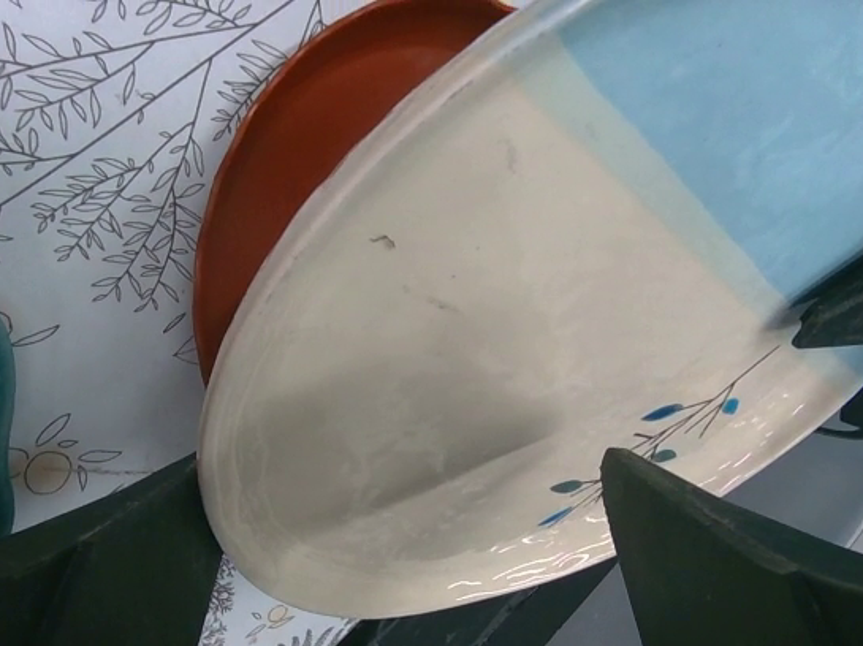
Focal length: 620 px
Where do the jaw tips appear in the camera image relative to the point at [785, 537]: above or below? above
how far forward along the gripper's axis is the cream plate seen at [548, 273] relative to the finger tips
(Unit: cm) about 1.4 cm
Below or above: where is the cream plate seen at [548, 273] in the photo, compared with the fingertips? above
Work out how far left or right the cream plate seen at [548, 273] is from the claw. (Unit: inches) 1.0 in to the right
